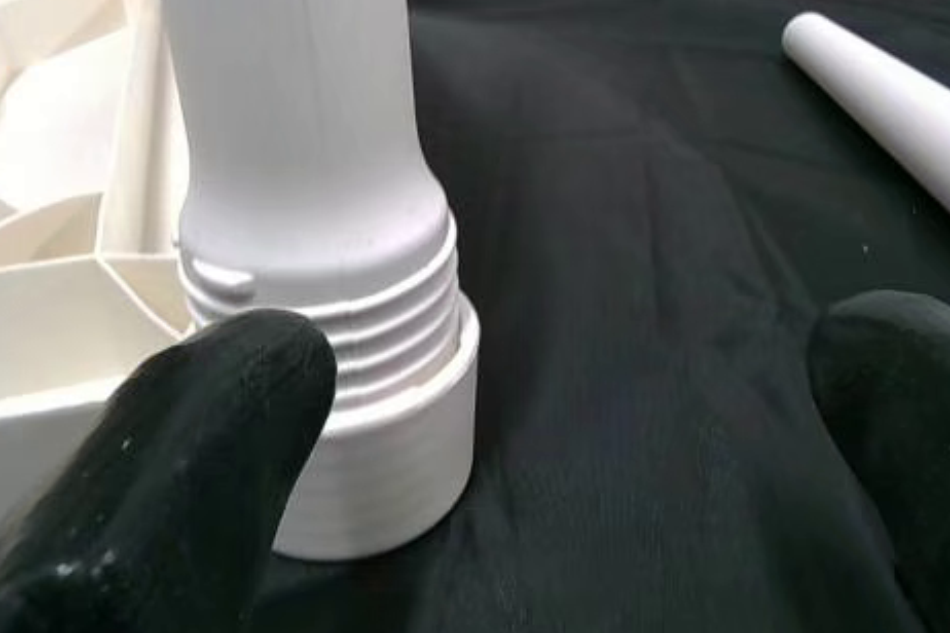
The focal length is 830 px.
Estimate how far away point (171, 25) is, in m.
0.105
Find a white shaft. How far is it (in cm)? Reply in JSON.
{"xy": [319, 216], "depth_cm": 11.4}
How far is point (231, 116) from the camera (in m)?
0.107
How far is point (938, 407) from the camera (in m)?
0.075
